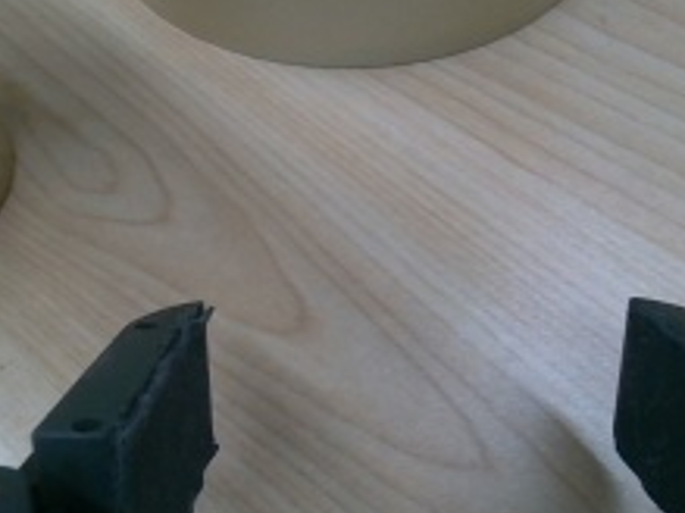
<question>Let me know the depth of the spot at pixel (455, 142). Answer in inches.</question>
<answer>Roughly 5.6 inches.</answer>
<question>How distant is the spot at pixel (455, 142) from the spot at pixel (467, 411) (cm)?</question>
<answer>Roughly 5.8 centimeters.</answer>
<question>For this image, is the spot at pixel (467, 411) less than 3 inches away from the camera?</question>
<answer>No.</answer>
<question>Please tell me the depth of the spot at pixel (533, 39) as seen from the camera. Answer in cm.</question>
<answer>Roughly 15.8 centimeters.</answer>
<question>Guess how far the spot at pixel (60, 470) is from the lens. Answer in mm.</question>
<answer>Roughly 61 millimeters.</answer>
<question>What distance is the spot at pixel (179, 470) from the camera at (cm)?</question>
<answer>Roughly 7.6 centimeters.</answer>
